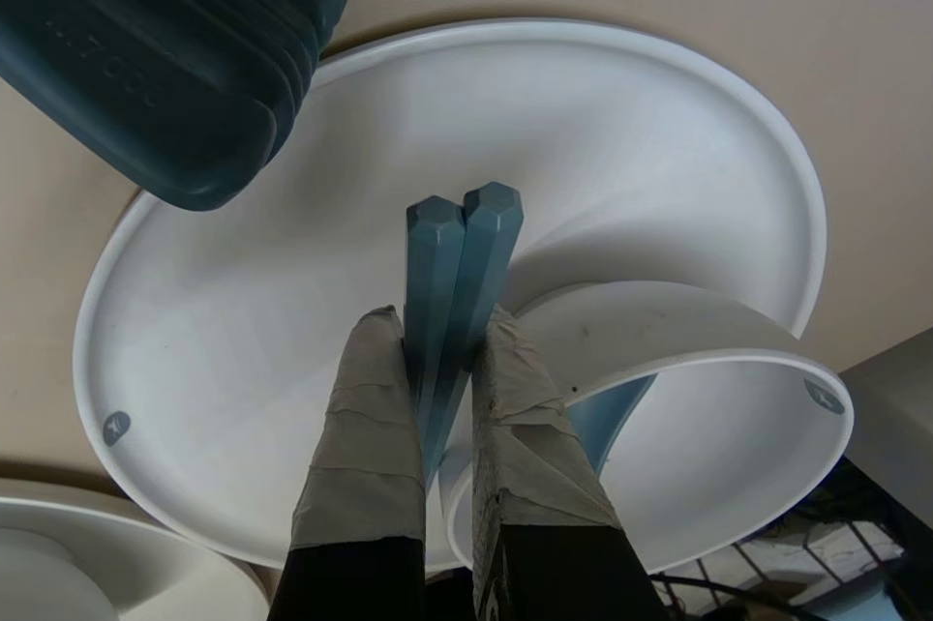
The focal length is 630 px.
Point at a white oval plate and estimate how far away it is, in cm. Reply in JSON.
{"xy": [578, 109], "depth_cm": 15.1}
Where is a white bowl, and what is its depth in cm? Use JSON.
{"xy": [737, 428], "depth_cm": 20.5}
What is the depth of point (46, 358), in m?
0.189
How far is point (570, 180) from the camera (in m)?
0.167
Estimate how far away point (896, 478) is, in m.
0.289
